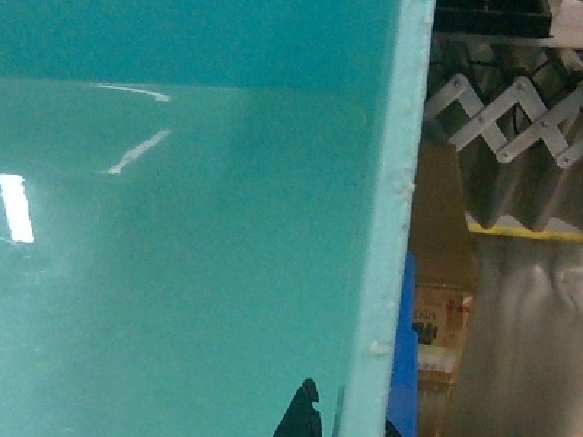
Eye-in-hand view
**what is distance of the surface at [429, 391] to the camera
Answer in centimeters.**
Approximately 88.2 centimeters

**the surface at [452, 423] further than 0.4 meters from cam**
Yes

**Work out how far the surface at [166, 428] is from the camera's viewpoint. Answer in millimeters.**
Approximately 149 millimeters

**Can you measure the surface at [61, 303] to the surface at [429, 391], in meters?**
Approximately 0.803 meters

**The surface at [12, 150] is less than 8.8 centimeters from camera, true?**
No

